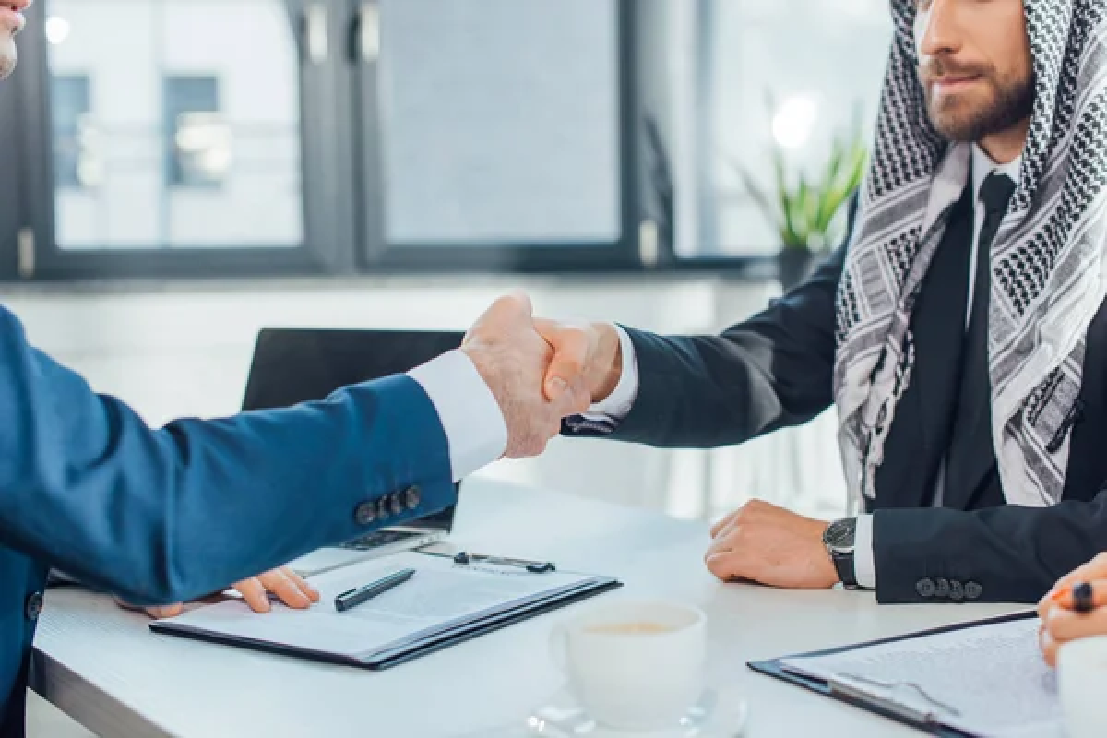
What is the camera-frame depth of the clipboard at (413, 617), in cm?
108.5
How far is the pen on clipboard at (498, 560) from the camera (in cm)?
129.8
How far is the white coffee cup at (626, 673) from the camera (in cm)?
78.5
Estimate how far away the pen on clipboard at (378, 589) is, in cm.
117.4
